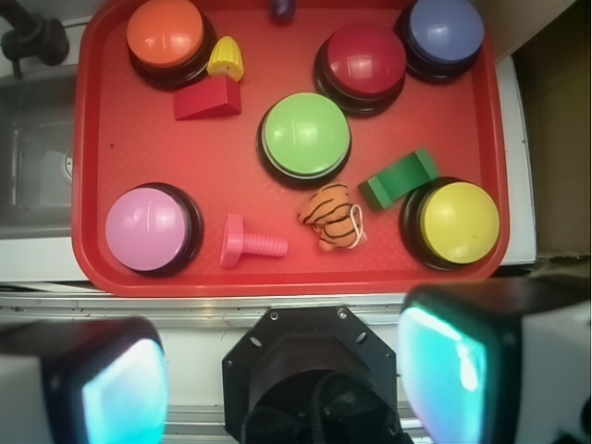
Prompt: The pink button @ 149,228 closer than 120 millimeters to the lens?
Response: No.

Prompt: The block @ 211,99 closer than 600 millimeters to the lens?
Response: Yes.

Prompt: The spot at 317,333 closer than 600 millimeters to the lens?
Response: Yes.

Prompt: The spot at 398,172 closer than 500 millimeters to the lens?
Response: Yes.

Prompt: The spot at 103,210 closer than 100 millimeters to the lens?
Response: No.

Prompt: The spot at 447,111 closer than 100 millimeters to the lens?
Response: No.

